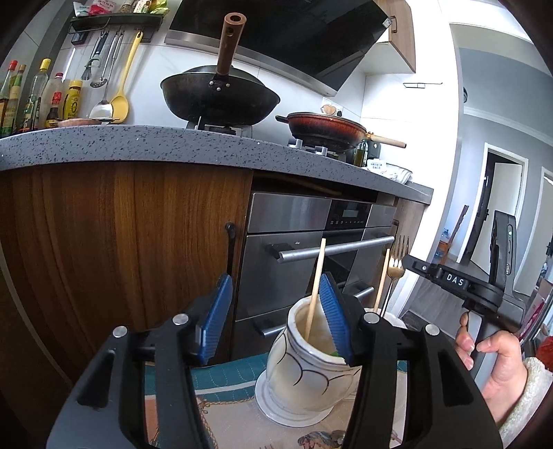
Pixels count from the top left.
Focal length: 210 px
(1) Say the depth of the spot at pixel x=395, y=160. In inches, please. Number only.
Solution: 41.5
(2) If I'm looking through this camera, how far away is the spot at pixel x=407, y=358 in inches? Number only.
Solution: 2.5
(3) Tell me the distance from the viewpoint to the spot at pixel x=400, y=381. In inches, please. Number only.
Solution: 8.9
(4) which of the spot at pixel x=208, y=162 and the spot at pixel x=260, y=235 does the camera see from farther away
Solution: spot at pixel x=260, y=235
